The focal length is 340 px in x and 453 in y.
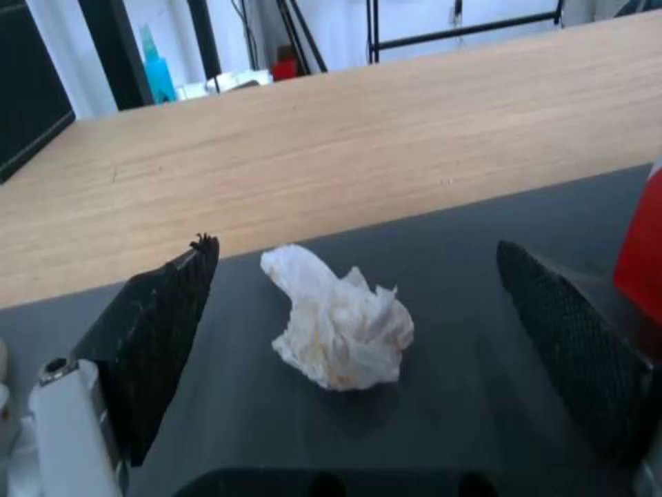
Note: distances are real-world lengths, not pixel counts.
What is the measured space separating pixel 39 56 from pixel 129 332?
382mm

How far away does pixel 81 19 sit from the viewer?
0.526m

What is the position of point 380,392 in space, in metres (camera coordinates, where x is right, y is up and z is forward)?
(0.017, -0.037, 0.115)

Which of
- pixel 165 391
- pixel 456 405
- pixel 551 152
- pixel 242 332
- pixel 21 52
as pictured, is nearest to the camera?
pixel 165 391

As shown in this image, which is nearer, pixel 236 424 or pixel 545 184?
pixel 236 424

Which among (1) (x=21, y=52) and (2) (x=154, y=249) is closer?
(2) (x=154, y=249)

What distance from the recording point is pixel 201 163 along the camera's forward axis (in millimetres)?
254

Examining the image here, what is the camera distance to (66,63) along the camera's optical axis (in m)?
0.490

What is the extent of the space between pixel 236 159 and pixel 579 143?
23.8cm

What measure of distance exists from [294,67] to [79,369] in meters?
2.352

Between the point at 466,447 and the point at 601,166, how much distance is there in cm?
17.6

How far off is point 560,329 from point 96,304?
0.188m

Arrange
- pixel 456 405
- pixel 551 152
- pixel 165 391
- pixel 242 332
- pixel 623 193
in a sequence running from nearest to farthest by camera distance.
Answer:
1. pixel 165 391
2. pixel 456 405
3. pixel 242 332
4. pixel 623 193
5. pixel 551 152

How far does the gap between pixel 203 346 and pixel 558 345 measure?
0.405ft

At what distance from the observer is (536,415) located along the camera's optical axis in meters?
0.106

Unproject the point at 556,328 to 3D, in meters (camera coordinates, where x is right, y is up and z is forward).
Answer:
(0.063, -0.017, 0.092)

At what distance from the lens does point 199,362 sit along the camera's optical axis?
0.131m

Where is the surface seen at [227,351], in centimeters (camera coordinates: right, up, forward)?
(-4.1, -3.1, 13.2)

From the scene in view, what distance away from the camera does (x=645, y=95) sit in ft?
0.855

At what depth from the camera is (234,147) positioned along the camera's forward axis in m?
0.267

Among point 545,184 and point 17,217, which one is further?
point 17,217

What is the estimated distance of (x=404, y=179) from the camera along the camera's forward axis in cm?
20.9

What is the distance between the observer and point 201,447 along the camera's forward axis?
10.9cm
